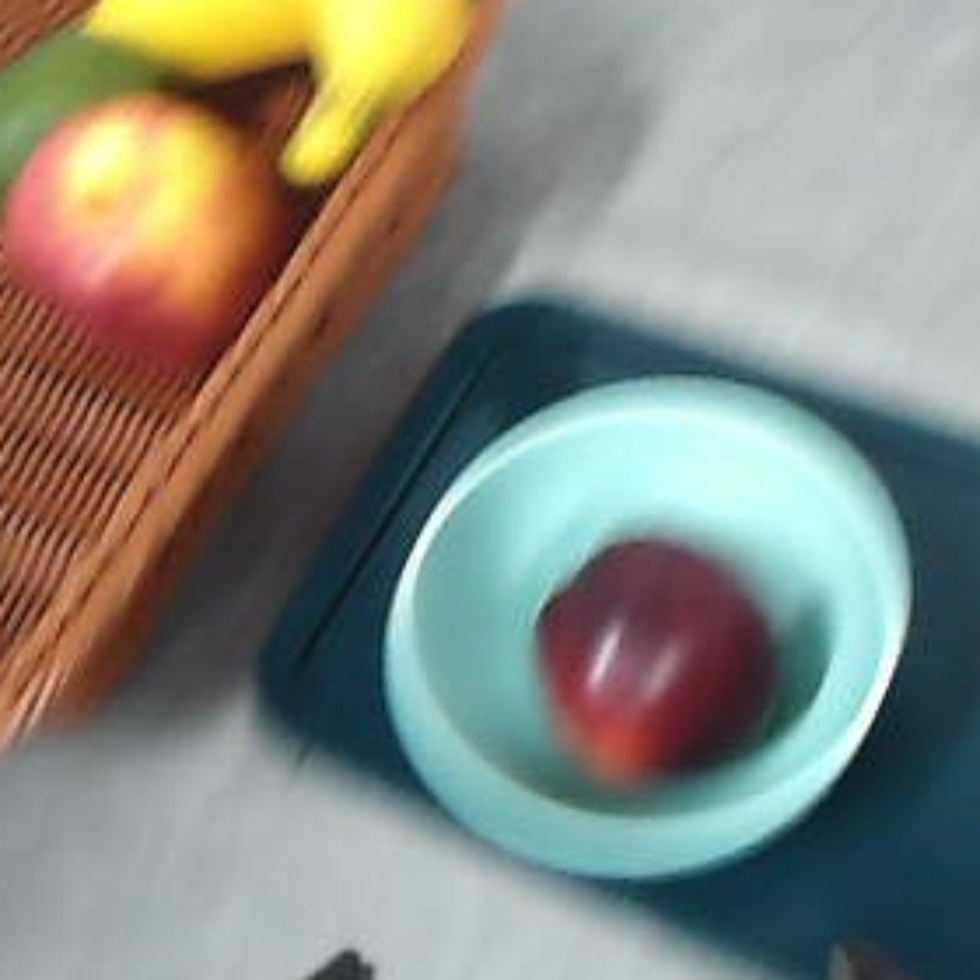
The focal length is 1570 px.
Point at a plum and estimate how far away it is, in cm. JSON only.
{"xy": [656, 659], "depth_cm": 36.1}
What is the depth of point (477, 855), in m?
0.415
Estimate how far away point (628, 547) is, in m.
0.377
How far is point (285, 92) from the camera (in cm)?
50.7
